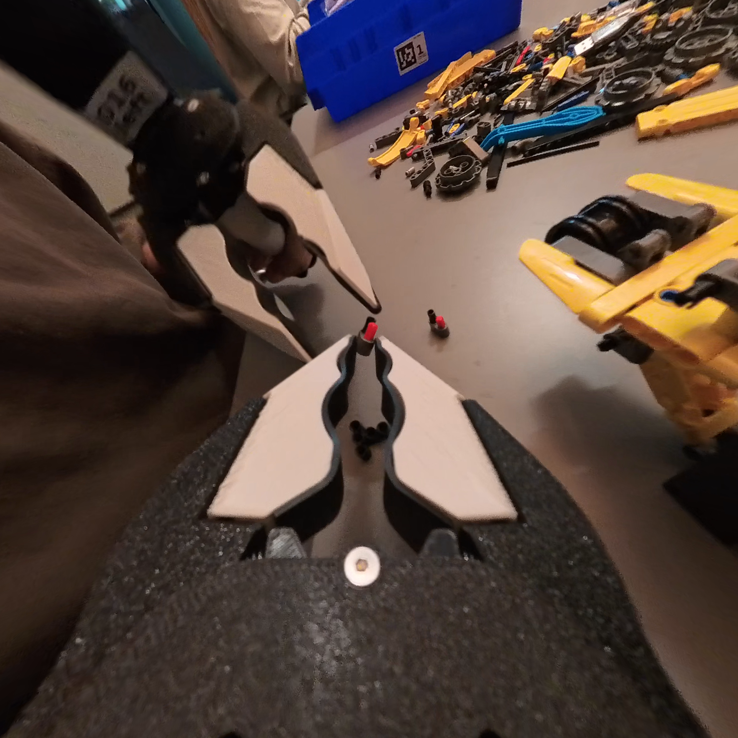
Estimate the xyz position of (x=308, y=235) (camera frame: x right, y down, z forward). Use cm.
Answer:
(-2.9, -6.4, 15.0)

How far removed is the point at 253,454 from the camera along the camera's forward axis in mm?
77

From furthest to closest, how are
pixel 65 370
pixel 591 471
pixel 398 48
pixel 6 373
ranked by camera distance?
pixel 398 48 → pixel 65 370 → pixel 6 373 → pixel 591 471

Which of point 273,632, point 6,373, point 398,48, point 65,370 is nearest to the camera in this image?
point 273,632

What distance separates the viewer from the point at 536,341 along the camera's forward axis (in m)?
0.179

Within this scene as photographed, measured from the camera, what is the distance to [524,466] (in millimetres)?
74

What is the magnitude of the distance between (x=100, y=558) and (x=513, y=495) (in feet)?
0.732

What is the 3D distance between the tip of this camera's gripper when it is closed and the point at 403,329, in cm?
7.4

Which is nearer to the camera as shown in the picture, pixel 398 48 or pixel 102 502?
pixel 102 502

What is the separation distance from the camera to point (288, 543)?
0.058m

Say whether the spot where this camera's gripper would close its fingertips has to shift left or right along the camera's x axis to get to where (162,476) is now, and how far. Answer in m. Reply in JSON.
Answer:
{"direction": "left", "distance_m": 0.139}

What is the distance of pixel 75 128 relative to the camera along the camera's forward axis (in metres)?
2.265

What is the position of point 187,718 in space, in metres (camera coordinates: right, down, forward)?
(-0.022, 0.042, 0.038)

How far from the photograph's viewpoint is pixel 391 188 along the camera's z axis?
320 millimetres

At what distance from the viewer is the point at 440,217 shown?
0.881 ft

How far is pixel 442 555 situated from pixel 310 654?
0.026 m

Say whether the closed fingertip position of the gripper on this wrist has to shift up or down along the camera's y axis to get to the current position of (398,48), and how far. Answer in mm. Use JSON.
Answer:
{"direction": "up", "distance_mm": 402}

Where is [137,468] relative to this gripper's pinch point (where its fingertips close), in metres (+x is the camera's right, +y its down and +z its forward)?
(-0.152, 0.080, 0.050)

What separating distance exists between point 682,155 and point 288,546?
317 millimetres

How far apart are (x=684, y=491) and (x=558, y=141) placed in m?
0.272

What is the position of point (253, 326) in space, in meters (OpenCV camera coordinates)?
(-0.058, -0.022, 0.156)

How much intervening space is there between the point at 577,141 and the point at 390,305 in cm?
20.3

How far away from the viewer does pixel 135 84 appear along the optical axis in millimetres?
148

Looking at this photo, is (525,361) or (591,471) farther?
(525,361)

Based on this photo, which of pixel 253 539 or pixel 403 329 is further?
pixel 403 329

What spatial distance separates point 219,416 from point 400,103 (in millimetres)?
462

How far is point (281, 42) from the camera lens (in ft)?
2.278
